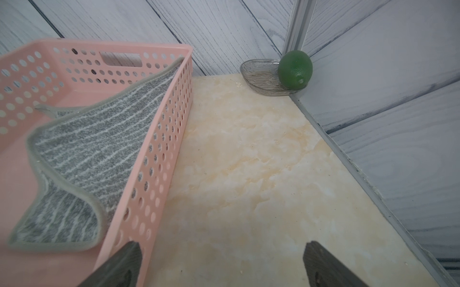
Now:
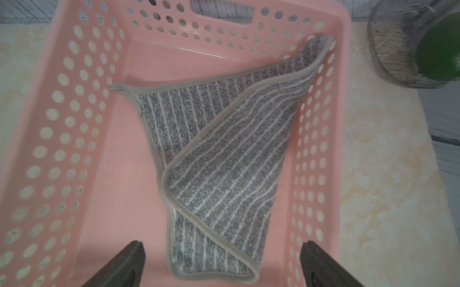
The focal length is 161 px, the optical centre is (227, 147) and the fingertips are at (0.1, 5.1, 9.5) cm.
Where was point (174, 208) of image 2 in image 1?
[45, 176]
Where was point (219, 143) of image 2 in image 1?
[102, 122]
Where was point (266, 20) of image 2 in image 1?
[149, 60]
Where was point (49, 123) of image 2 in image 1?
out of view
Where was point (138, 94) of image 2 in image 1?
[58, 111]
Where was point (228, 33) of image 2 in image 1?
[131, 74]
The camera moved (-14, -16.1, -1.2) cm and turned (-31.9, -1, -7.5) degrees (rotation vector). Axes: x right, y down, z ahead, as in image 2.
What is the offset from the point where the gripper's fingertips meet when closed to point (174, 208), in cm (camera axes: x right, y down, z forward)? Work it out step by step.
Match in image 1: (45, 176)
Lens distortion: small
Corrected for the turn = (45, 176) rotated by (31.9, 1, 7.5) degrees = (37, 56)
Disparity in y = 56 - 208 = -152 px
Pixels from centre = 56 - 147 = -91 px
Depth = (focal length * move down - pixels from centre * move ahead) / disparity = (161 * (-16.1) - (-91) * (-1.2)) / (-152) = (-2592.1 - 109.2) / (-152) = -2701.3 / (-152) = 17.8 cm
Right of the camera ≈ -5.8 cm
Down from the camera ≈ 6.3 cm
Offset = (right, down, depth) - fingertips = (-5.8, 6.3, 17.8) - (0.1, 5.1, 9.5) = (-5.9, 1.2, 8.3) cm
Between the fingers? no
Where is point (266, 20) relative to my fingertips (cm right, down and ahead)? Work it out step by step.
Match in image 1: (149, 60)
Lens distortion: small
Corrected for the turn = (149, 60) rotated by (31.9, 1, 7.5) degrees = (121, -156)
Disparity in y = -156 - 20 = -176 px
Pixels from centre = -156 - 147 = -303 px
Depth = (focal length * move down - pixels from centre * move ahead) / disparity = (161 * (-16.1) - (-303) * (-1.2)) / (-176) = (-2592.1 - 363.6) / (-176) = -2955.7 / (-176) = 16.8 cm
Right of the camera ≈ 4.1 cm
Down from the camera ≈ -12.4 cm
Offset = (right, down, depth) - fingertips = (4.1, -12.4, 16.8) - (0.1, 5.1, 9.5) = (4.0, -17.5, 7.3) cm
Between the fingers? no
